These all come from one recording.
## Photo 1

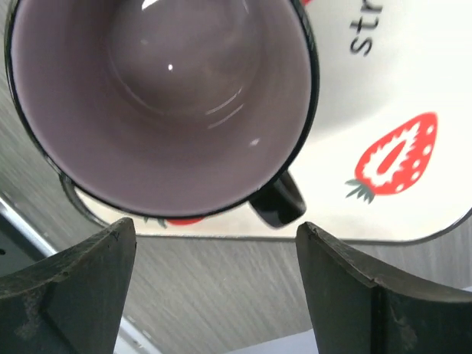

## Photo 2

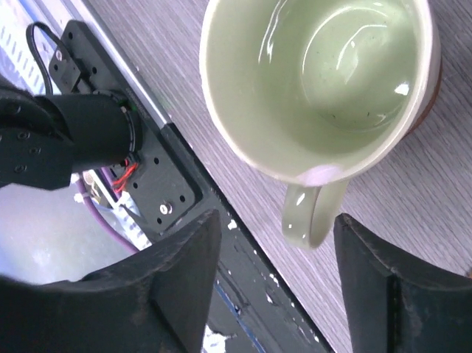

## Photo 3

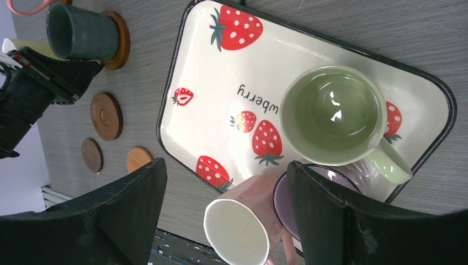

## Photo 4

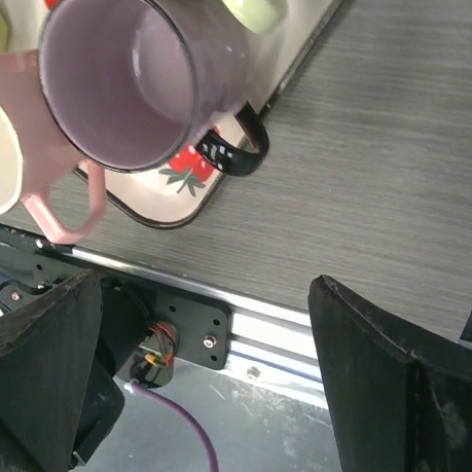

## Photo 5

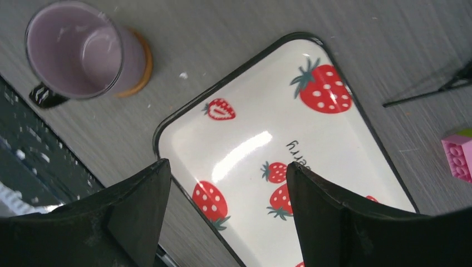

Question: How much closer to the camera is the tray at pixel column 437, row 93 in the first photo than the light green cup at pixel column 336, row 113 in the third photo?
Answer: 0.093 meters

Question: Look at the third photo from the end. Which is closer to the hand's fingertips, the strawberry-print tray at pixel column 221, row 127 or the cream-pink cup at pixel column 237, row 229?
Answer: The cream-pink cup

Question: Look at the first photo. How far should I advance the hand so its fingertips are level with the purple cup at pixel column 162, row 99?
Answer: 0.070 meters

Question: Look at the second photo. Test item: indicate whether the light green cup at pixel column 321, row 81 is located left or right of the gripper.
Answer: Right

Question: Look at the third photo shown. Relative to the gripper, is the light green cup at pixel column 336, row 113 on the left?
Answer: No

